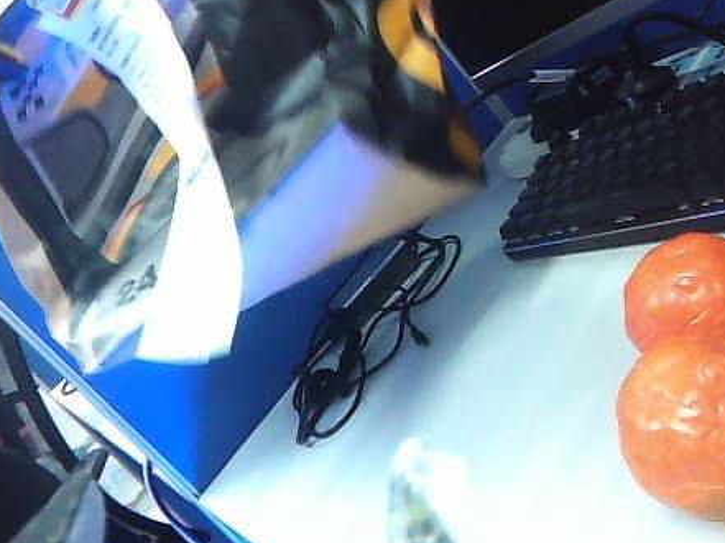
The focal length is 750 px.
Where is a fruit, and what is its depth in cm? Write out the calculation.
Location: (714, 415)
Opposite edges: (715, 341), (715, 519)
Apparent size = 519 − 341 = 178 px
Real size ≈ 7.2 cm
Depth = focal length × real size ÷ apparent size = 750 × 7.2 ÷ 178 = 30.3 cm
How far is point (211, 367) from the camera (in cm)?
77.2
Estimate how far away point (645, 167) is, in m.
0.549
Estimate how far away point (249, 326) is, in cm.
79.4
